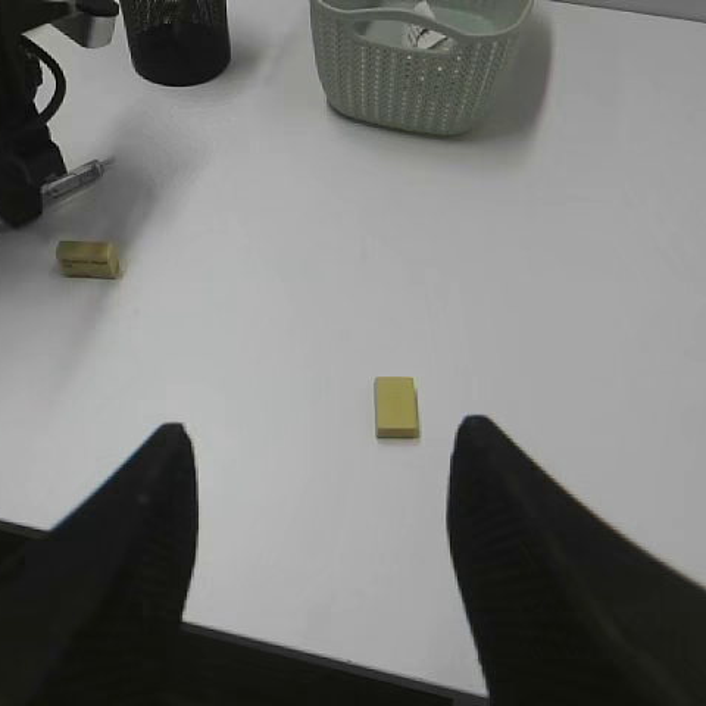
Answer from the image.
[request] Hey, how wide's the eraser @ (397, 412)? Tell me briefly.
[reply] Something like 22 mm.
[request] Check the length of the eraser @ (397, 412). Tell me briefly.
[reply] Maybe 33 mm.
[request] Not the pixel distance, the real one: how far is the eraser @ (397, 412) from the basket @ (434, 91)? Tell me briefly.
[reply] Approximately 237 mm.
